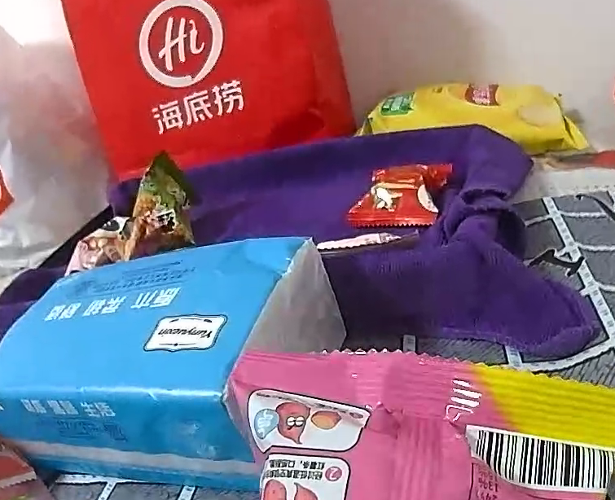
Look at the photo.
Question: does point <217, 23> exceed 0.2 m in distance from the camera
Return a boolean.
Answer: True

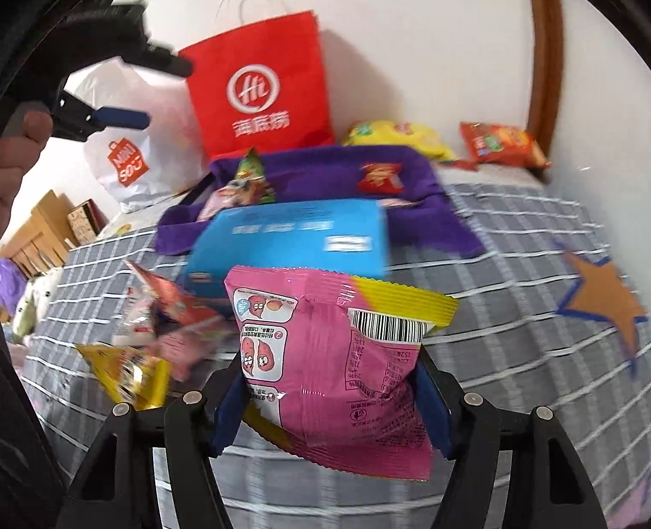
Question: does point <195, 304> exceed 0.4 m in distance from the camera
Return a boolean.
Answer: False

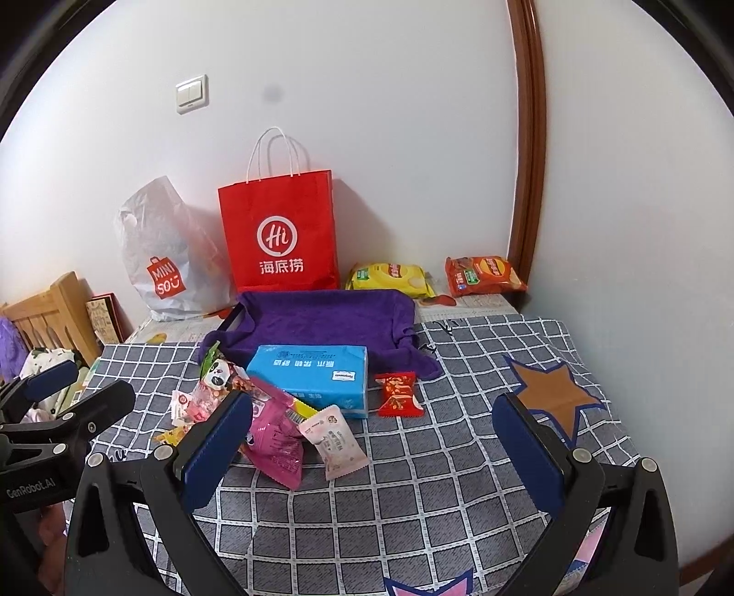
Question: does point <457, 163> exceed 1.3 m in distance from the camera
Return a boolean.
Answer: False

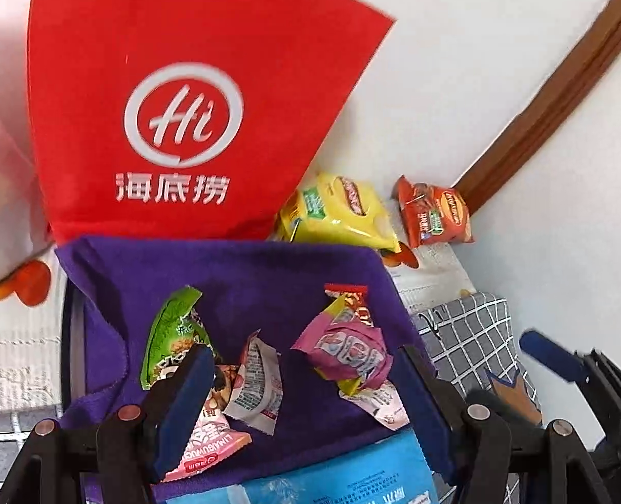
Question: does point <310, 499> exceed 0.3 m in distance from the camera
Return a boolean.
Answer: False

